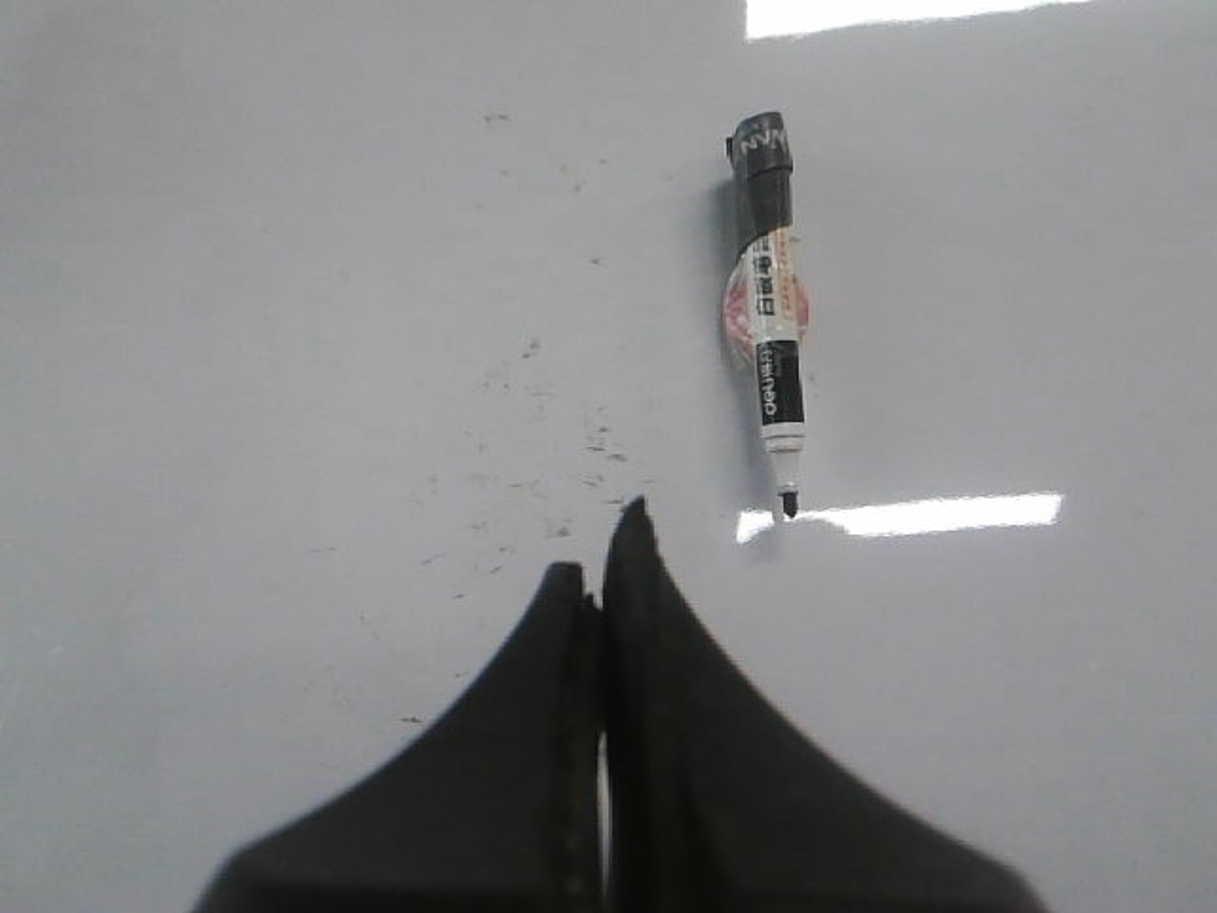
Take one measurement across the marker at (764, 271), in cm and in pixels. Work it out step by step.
Actual span ≈ 12.2 cm
Edge pixels: (757, 115), (774, 476)
Span in pixels = √((774 - 757)² + (476 - 115)²) = 361 px
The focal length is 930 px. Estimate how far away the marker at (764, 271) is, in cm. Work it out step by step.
Distance = focal length · actual span / span in pixels = 930 · 12.2 / 361 = 31.4 cm
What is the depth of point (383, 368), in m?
0.340
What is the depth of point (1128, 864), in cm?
29.3
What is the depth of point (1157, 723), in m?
0.299
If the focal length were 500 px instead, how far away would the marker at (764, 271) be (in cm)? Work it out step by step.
Distance = focal length · actual span / span in pixels = 500 · 12.2 / 361 = 16.9 cm
